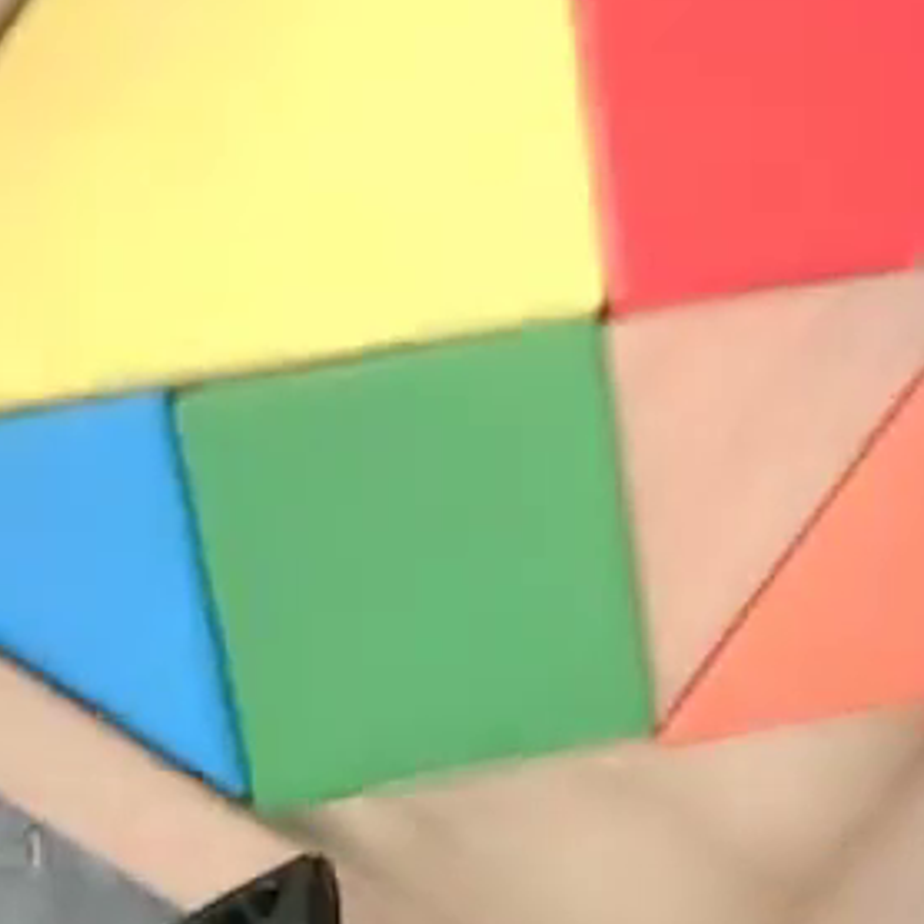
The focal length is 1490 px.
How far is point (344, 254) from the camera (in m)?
0.121
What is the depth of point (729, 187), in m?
0.123
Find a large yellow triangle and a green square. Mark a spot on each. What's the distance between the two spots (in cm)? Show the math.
Large yellow triangle: pixel (254, 167), depth ≈ 11.9 cm
Green square: pixel (417, 553), depth ≈ 12.7 cm
Difference across the image ≈ 3.3 cm
Depth difference = 12.7 - 11.9 = 0.8 cm
Straight-line distance = √(difference across the image² + depth difference²) = √(3.3² + 0.8²) = 3.4 cm
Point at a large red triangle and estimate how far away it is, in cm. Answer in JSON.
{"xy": [882, 68], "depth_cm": 12.2}
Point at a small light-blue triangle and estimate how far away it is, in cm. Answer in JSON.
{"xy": [38, 533], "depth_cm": 12.4}
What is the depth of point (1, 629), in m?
0.125
